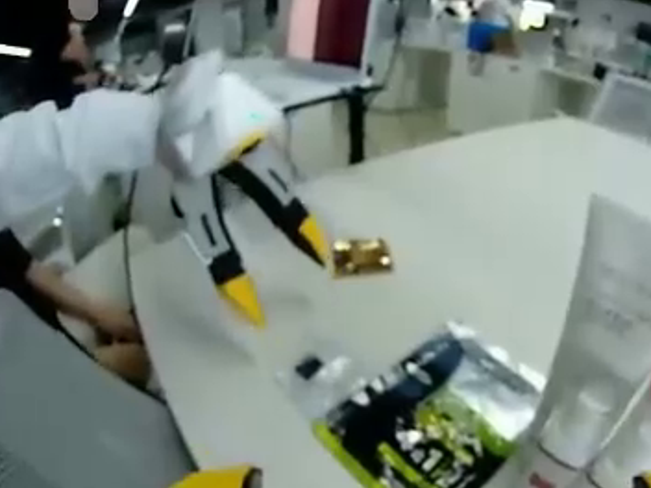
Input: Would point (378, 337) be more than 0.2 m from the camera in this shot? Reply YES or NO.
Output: YES.
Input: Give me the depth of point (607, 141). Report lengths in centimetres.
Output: 78.5
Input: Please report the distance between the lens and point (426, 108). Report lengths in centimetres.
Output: 363.5
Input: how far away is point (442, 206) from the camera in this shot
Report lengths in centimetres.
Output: 52.1
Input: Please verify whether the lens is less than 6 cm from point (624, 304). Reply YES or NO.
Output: NO.
